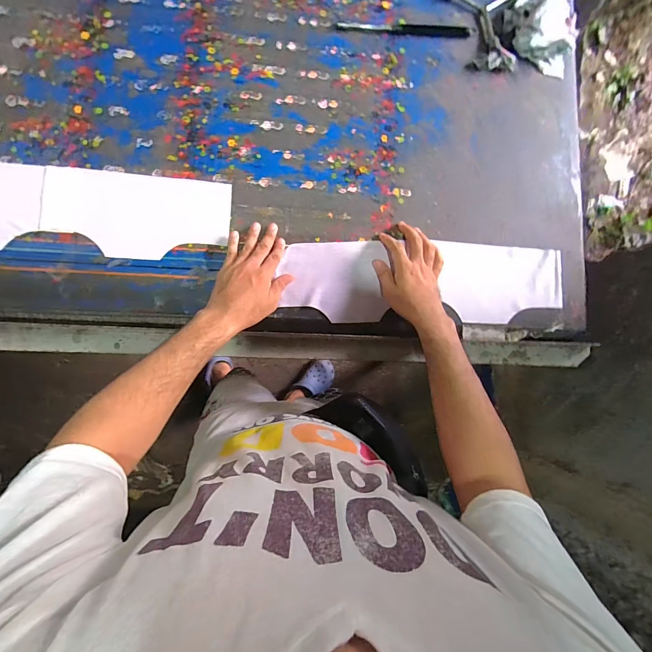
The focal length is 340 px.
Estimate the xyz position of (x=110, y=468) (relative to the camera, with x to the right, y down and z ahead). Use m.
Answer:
(-0.213, 0.141, 0.339)

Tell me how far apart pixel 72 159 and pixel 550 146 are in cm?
85.8

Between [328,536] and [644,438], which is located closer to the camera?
[328,536]

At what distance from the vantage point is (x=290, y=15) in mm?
620

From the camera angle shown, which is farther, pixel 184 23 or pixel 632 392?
pixel 632 392

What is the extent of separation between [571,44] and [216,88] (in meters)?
0.66

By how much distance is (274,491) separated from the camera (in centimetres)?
32.1

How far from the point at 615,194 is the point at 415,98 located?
4.027 ft

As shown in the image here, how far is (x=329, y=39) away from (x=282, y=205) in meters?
0.33

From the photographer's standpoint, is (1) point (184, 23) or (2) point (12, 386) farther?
(2) point (12, 386)

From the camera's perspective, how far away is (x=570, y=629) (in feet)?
0.80

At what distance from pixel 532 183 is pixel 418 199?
0.777ft

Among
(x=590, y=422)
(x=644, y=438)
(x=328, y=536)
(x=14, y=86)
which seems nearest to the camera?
(x=328, y=536)

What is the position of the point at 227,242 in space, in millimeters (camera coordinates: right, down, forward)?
(-163, -137, 564)

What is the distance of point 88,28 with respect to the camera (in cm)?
58.0

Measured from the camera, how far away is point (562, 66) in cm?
67.6

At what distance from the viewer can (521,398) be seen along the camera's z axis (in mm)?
1428

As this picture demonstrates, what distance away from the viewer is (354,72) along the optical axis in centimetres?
62.3

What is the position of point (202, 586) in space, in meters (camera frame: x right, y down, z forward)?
(-0.072, 0.152, 0.199)

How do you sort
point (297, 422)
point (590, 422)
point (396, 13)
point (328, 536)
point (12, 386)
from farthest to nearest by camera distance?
1. point (12, 386)
2. point (590, 422)
3. point (396, 13)
4. point (297, 422)
5. point (328, 536)

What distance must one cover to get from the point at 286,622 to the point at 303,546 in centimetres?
6.3

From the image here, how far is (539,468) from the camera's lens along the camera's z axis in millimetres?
1238

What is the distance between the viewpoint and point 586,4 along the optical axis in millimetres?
1463
